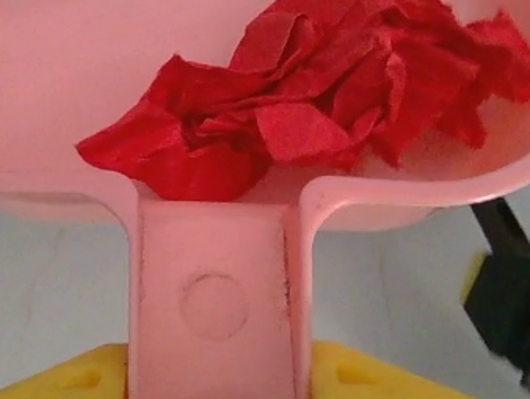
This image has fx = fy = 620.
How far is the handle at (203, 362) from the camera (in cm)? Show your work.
Physical size ≈ 2.3 cm
Endpoints: (130, 362), (304, 362)
Size in pixels = 304 - 130 = 174 px
Distance from the camera = focal length * physical size / size in pixels = 620 * 2.3 / 174 = 8.2 cm
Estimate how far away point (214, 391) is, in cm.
8.1
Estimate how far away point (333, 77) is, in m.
0.11
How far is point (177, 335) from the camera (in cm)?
8.3
